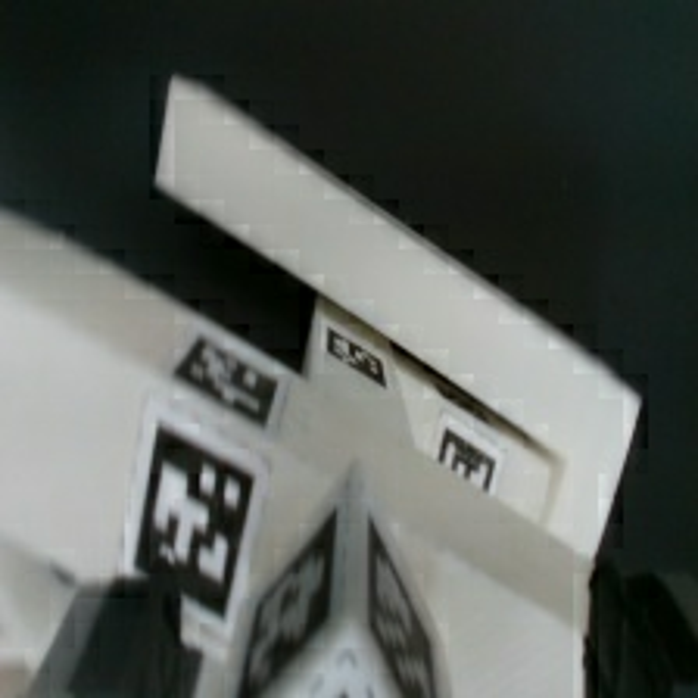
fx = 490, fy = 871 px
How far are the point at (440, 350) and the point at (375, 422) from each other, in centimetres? approx. 4.6 centimetres
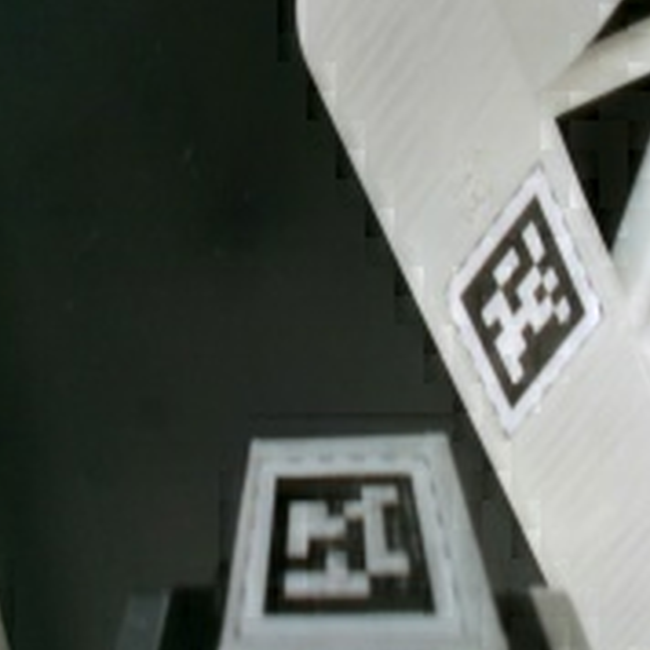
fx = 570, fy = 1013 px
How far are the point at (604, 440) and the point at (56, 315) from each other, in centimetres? approx. 13.4 centimetres
